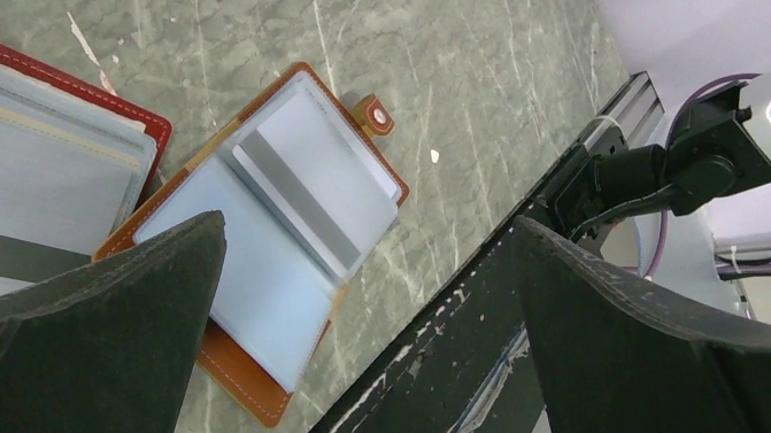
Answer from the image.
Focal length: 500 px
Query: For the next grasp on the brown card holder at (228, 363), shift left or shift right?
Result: left
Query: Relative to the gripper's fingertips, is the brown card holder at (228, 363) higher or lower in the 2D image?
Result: lower
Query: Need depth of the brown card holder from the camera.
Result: 19.7 cm
